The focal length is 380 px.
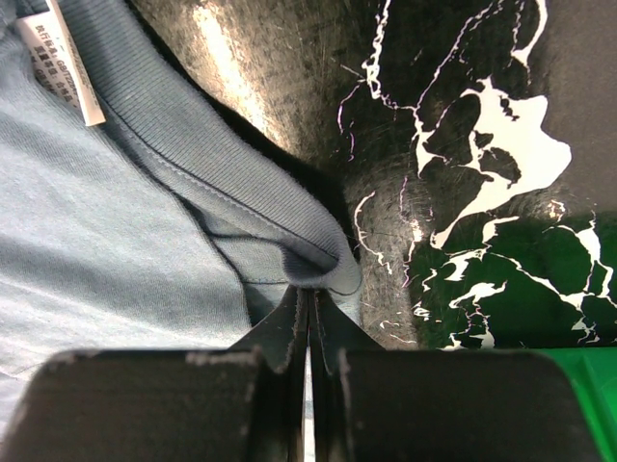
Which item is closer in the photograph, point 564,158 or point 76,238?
point 564,158

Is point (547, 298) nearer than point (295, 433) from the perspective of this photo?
No

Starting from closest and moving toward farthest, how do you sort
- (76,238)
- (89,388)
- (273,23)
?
(89,388)
(273,23)
(76,238)

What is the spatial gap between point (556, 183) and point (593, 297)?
0.203 ft

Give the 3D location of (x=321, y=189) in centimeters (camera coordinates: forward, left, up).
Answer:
(11.9, -0.3, 1.4)

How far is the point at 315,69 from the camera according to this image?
0.09 meters

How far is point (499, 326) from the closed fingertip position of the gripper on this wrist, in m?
0.09

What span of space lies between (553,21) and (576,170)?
4.3 centimetres

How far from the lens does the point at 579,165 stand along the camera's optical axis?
10.2 cm

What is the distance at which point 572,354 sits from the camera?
0.16 m

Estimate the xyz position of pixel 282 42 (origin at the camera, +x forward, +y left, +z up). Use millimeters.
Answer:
(88, 7, 45)

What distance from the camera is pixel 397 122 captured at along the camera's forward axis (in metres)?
0.10

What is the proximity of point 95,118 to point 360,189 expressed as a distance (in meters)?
0.08

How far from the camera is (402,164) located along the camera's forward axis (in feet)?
0.35

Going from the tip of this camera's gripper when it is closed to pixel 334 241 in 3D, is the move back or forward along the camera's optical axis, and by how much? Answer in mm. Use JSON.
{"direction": "back", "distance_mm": 23}

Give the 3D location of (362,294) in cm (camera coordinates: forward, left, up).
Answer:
(15.5, -2.0, -2.4)

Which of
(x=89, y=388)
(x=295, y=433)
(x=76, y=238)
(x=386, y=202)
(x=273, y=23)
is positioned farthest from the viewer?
(x=76, y=238)

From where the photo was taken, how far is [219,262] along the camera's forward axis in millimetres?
143

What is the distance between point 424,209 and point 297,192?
0.133 ft

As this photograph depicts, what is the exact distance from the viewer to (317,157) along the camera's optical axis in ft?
0.36

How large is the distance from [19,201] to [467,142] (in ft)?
0.48

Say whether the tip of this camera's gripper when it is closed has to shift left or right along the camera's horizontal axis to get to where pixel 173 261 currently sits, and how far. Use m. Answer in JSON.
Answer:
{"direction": "left", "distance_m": 0.052}

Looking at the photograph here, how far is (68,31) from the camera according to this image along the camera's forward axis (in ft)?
0.29

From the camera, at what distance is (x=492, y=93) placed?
0.09 m

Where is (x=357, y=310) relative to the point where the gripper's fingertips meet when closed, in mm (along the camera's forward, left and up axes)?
(12, -21, -13)

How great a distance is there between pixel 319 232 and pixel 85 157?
2.91 inches

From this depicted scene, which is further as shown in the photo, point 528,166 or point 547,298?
point 547,298
